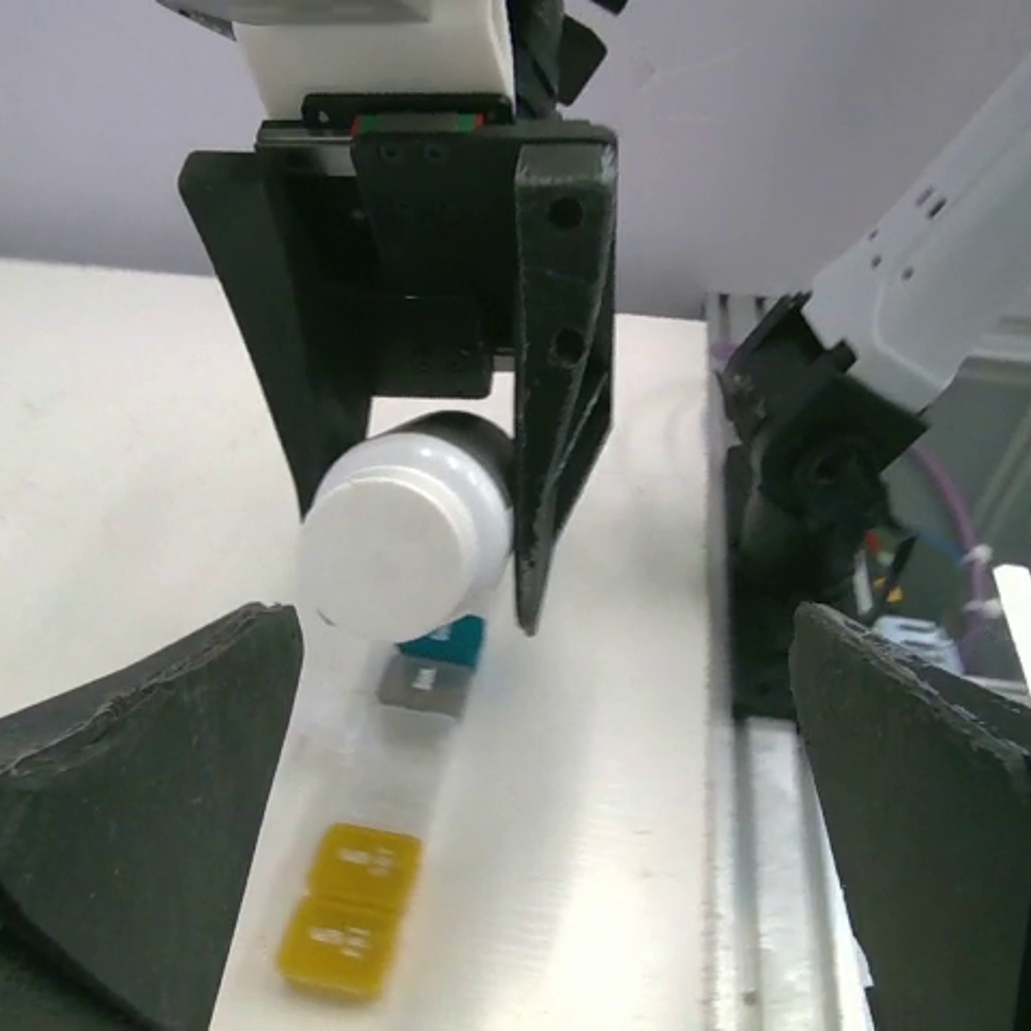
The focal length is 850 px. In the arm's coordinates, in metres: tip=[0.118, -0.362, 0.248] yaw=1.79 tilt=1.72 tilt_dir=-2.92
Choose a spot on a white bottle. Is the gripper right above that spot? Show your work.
White bottle: at (404, 563)
Going straight down, the gripper lands: below the picture
Error right in the picture ≈ -0.031 m
Error up in the picture ≈ 0.032 m
Picture right, in the arm's axes = (cos(yaw), sin(yaw)) = (cos(1.79), sin(1.79)) = (-0.217, 0.976)
Picture up, in the arm's axes = (-sin(yaw), cos(yaw)) = (-0.976, -0.217)
Move = error right × picture right + error up × picture up = -0.031 × (-0.217, 0.976) + 0.032 × (-0.976, -0.217) = (-0.025, -0.037) m
Goal = tip + move = (0.118, -0.362) + (-0.025, -0.037) = (0.093, -0.399) m
Distance to move = √((-0.025)² + (-0.037)²) = 0.045 m
Lined up (within 0.02 m)? 0.045 ≥ 0.02, so no
